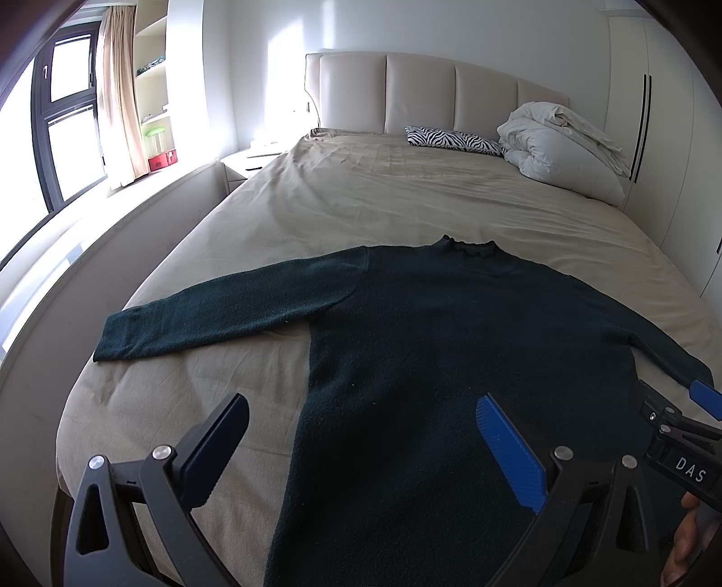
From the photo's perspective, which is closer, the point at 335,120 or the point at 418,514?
the point at 418,514

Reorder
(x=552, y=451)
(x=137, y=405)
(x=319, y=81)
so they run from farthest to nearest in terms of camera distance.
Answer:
(x=319, y=81), (x=137, y=405), (x=552, y=451)

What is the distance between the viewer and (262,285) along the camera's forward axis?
372mm

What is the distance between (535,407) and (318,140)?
64.21 inches

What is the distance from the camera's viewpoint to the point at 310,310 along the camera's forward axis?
1.080ft

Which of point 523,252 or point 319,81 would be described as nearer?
point 523,252

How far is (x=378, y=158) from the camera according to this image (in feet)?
3.425

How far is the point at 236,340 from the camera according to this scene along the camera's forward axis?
0.303m

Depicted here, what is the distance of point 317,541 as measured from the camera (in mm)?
155

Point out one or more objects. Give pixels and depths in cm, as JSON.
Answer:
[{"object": "bundled white duvet", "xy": [558, 150], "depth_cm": 85.2}, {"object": "bed", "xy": [406, 188], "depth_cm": 71.1}, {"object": "dark green long-sleeved sweater", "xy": [450, 353], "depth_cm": 30.0}, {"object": "nightstand", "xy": [247, 162], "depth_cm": 156.7}, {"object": "zebra-print pillow", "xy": [450, 140], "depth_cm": 132.0}]

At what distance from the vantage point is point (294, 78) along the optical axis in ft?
4.557

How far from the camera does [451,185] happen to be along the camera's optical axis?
782 millimetres

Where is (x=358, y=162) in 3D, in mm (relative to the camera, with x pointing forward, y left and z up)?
(970, 15, 581)

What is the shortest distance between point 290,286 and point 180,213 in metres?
1.419

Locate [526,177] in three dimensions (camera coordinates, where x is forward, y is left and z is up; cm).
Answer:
(104.4, -79.3, 64.5)

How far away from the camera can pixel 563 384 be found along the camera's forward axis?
0.262 m

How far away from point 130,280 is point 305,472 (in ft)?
4.366

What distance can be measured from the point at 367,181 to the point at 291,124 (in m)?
1.432
